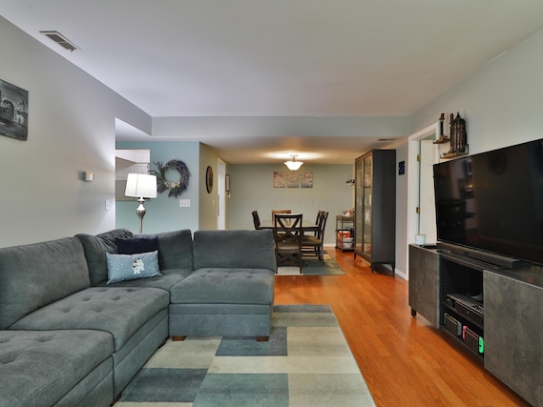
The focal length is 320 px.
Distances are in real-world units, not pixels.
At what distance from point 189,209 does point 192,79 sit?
2.34 m

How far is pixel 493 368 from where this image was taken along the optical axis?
194 centimetres

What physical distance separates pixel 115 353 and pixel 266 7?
2.25 metres

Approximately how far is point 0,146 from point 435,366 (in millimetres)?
3353

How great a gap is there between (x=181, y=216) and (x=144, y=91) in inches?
81.9

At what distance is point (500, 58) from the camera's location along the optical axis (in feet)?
8.43

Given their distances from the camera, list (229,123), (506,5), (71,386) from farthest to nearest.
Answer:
(229,123)
(506,5)
(71,386)

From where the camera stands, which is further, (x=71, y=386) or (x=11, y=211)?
(x=11, y=211)

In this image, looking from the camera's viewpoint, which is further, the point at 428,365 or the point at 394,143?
the point at 394,143

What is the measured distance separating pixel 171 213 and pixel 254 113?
202 centimetres

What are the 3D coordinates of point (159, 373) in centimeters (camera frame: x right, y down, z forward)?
(-73, 112, 215)

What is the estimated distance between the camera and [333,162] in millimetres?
7985

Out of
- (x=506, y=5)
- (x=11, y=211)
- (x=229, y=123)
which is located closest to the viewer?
(x=506, y=5)

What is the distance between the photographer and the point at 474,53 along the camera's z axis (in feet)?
8.42

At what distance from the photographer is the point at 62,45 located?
8.53 feet

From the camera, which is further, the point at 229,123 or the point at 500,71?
the point at 229,123

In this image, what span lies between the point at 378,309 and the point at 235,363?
1800mm

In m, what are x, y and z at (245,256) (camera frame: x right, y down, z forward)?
(-0.26, 0.54, 3.27)

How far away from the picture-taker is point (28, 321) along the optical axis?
191cm

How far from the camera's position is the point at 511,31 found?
2220 millimetres

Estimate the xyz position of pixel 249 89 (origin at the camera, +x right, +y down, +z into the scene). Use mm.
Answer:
(-235, -1246, 3513)

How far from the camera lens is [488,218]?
226 centimetres

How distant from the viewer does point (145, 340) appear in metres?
2.23
